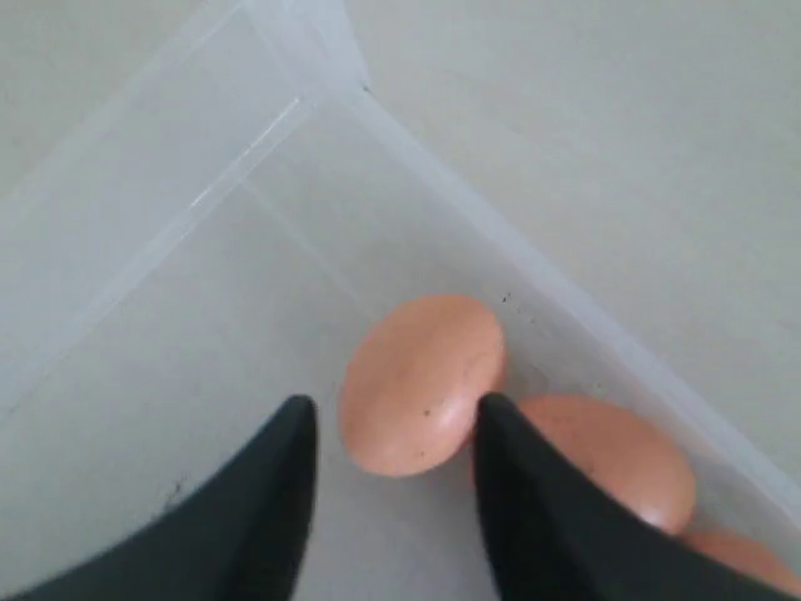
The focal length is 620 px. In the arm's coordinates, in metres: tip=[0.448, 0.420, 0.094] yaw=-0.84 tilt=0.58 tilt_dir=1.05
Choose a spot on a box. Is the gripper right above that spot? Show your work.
Box: at (204, 249)
Where the gripper would land: (427, 426)
Gap right in the picture ~ -0.090 m
Gap up in the picture ~ 0.060 m
Picture right, in the arm's axes = (cos(yaw), sin(yaw)) = (cos(-0.84), sin(-0.84)) = (0.667, -0.745)
Picture up, in the arm's axes = (-sin(yaw), cos(yaw)) = (0.745, 0.667)
Move = gap right * picture right + gap up * picture up = -0.090 * (0.667, -0.745) + 0.060 * (0.745, 0.667) = (-0.015, 0.107) m
Target = tip + move = (0.448, 0.420) + (-0.015, 0.107) = (0.433, 0.527) m
Distance to move = sqrt((-0.015)**2 + 0.107**2) = 0.108 m
Lined up (within 0.02 m)? 0.108 >= 0.02, so no
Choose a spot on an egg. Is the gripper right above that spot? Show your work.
Egg: at (423, 366)
Where the gripper would land: (427, 426)
Gap right in the picture ~ -0.001 m
Gap up in the picture ~ 0.016 m
Picture right, in the arm's axes = (cos(yaw), sin(yaw)) = (cos(-0.84), sin(-0.84)) = (0.667, -0.745)
Picture up, in the arm's axes = (-sin(yaw), cos(yaw)) = (0.745, 0.667)
Move = gap right * picture right + gap up * picture up = -0.001 * (0.667, -0.745) + 0.016 * (0.745, 0.667) = (0.011, 0.011) m
Target = tip + move = (0.448, 0.420) + (0.011, 0.011) = (0.459, 0.431) m
Distance to move = sqrt(0.011**2 + 0.011**2) = 0.016 m
Lined up (within 0.02 m)? 0.016 < 0.02, so yes
